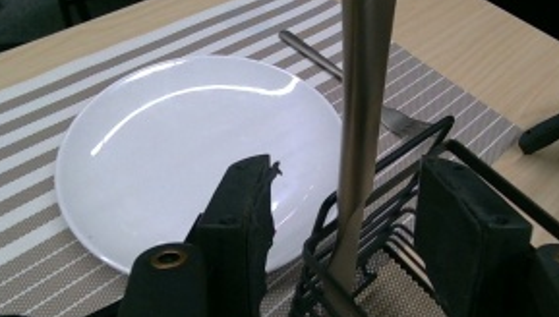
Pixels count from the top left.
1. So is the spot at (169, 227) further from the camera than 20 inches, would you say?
nope
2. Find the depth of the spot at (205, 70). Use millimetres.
The spot at (205, 70) sits about 351 millimetres away.
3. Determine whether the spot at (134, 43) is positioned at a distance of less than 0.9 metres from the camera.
yep
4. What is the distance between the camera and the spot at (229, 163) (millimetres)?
About 306 millimetres from the camera.
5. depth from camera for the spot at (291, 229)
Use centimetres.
I'd estimate 26.8 centimetres.
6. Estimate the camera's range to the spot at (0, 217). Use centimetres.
About 27.9 centimetres.
